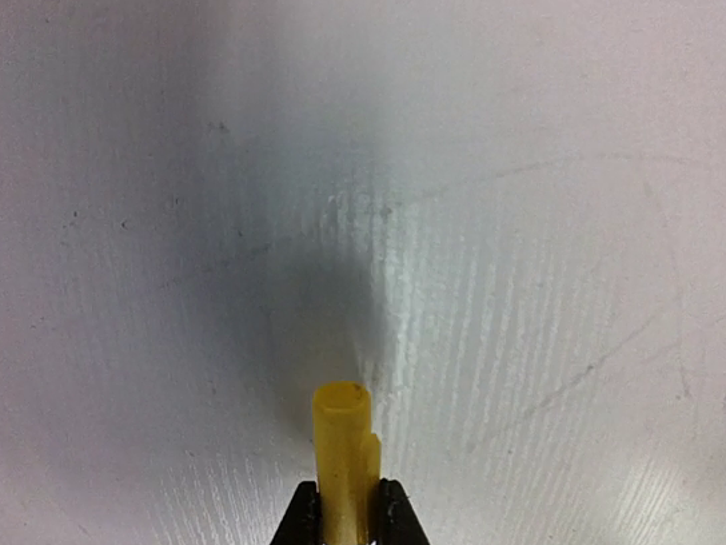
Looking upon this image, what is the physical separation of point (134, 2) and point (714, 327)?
186mm

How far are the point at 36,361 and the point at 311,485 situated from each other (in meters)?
0.066

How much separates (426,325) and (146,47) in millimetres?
79

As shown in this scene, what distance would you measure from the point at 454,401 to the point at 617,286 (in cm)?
5.2

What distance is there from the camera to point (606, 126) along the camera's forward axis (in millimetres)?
92

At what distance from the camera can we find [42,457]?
0.088m

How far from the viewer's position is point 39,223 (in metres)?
0.073

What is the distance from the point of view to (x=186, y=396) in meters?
0.091

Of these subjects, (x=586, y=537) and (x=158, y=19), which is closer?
(x=158, y=19)

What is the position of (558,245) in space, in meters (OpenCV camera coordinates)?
(0.045, -0.006, 0.098)

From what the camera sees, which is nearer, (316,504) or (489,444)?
(316,504)

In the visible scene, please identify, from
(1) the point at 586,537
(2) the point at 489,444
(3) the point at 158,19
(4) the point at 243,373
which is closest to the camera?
(3) the point at 158,19

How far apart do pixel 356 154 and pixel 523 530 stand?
13.3 cm

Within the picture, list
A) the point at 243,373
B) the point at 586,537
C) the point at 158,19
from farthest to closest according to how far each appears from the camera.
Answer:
the point at 586,537 > the point at 243,373 > the point at 158,19

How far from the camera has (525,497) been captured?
125 mm

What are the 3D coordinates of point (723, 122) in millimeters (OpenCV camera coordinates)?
(107, -44, 100)

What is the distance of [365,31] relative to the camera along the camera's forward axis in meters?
0.076

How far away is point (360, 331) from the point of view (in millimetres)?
95

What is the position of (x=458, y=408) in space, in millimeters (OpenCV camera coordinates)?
(23, 33, 107)

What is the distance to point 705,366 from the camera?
0.129 metres

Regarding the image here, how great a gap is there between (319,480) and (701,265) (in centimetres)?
12.4

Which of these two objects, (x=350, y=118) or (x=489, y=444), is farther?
(x=489, y=444)

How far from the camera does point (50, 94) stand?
6.7cm
